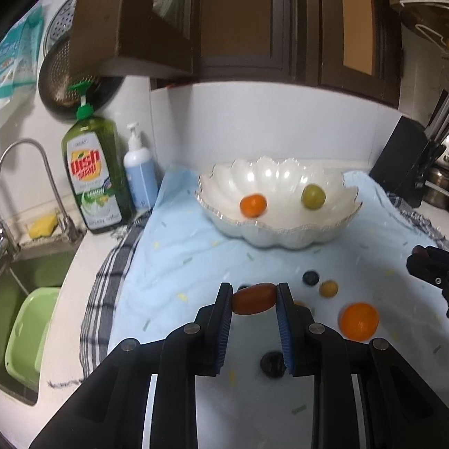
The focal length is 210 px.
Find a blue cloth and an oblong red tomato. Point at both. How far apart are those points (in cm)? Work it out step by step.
Blue cloth: at (194, 263), depth ~ 29.0 cm
Oblong red tomato: at (255, 300), depth ~ 11.9 cm
Difference in the image plane ~ 8.4 cm
Depth difference = 29.0 - 11.9 = 17.1 cm
Straight-line distance = sqrt(difference in the image plane**2 + depth difference**2) = sqrt(8.4**2 + 17.1**2) = 19.1 cm
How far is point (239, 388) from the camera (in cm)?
16.1
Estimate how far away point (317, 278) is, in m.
0.264
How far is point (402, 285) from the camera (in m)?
0.254
